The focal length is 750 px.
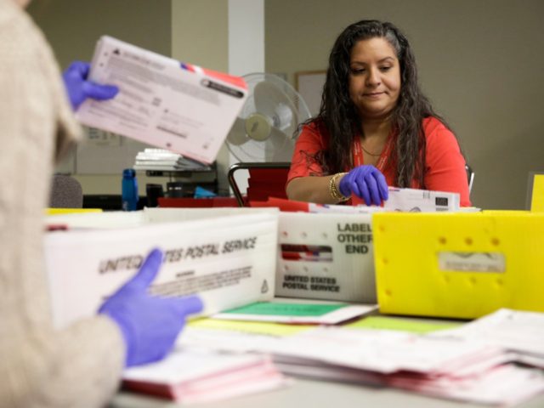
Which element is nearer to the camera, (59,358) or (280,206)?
(59,358)

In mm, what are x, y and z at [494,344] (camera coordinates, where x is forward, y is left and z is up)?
(944, -281, -178)

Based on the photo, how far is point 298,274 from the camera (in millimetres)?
1373

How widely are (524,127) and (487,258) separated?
3853 mm

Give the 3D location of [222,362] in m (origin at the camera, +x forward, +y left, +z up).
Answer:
(0.86, 0.06, -0.18)

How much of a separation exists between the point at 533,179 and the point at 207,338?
1.39m

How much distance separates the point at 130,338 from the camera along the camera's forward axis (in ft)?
2.73

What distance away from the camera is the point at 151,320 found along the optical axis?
87 centimetres

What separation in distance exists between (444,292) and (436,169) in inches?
45.3

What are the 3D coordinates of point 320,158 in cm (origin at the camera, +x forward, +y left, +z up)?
(245, -16, 15)

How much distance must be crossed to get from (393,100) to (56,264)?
1.64 meters

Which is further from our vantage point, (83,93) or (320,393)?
(83,93)

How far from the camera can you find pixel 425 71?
505 centimetres

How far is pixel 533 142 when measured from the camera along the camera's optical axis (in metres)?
4.74

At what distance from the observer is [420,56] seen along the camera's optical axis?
506 centimetres

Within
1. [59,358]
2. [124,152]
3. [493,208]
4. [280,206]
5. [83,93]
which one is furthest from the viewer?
[124,152]

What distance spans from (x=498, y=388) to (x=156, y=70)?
25.4 inches

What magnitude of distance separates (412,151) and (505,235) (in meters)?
1.13

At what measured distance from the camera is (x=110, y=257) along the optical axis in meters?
1.00

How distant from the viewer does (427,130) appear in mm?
2342

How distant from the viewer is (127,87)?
112 cm

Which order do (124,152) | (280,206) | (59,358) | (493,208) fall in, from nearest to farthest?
(59,358), (280,206), (493,208), (124,152)

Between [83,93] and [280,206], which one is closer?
[83,93]
